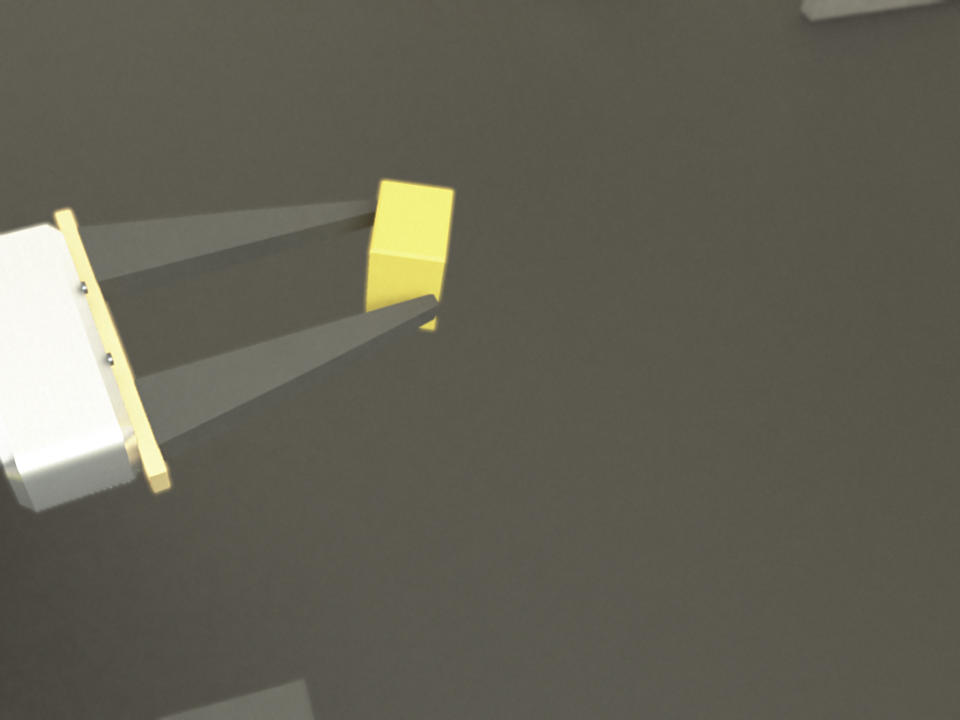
Any idea how far the block at pixel (408, 244) is from point (396, 386)? Measure in meters. Round it.
Answer: approx. 1.5 m
Which sits further from the lens, point (535, 168) or the block at pixel (408, 244)?
Answer: point (535, 168)
Does the camera see point (97, 95) from a shorter distance than point (319, 430)? Return a boolean.
Answer: false
I need to know: is point (306, 219) nearer the camera than point (357, 301) is? Return a boolean.
Answer: true
